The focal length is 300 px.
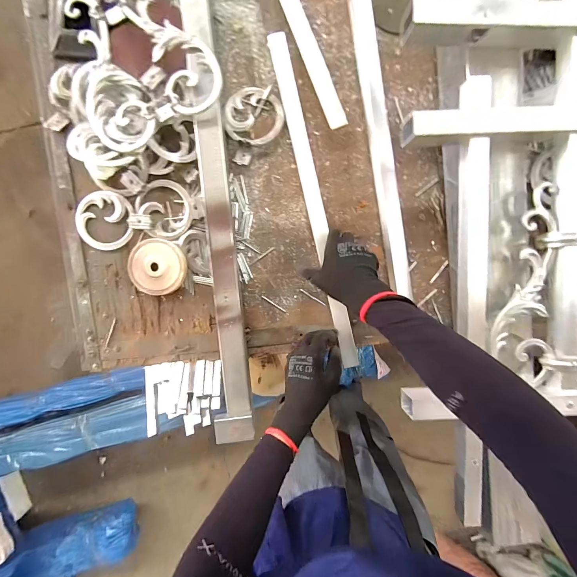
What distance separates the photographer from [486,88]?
393 millimetres

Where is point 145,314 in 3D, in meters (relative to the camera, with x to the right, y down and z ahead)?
(-0.255, 0.046, 0.529)

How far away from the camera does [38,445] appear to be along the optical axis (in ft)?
3.42

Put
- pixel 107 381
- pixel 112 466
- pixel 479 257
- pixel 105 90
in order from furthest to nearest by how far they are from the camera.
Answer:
pixel 112 466 → pixel 107 381 → pixel 105 90 → pixel 479 257

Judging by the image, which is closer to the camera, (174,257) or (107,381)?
(174,257)

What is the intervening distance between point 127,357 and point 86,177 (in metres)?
0.32

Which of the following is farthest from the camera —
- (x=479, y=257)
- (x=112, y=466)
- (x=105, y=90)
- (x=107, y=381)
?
(x=112, y=466)

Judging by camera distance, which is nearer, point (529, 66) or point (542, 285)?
point (542, 285)

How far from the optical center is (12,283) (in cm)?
137.5

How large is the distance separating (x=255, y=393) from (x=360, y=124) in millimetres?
614

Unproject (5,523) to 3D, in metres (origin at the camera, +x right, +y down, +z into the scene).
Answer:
(-0.995, 0.828, 1.042)

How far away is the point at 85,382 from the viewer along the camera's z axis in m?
1.10

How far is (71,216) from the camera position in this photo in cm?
51.1

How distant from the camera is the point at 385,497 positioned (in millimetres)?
532

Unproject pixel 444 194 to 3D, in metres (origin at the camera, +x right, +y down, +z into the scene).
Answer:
(0.268, -0.162, 0.511)

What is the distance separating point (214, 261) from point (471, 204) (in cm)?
38.4

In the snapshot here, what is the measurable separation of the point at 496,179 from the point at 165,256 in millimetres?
528

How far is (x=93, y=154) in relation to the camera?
1.549ft

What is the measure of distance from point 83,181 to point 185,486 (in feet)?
4.50

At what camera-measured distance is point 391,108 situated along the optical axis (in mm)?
497

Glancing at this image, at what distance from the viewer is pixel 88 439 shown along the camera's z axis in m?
1.06

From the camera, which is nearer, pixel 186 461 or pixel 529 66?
pixel 529 66

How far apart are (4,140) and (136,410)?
1.27 m
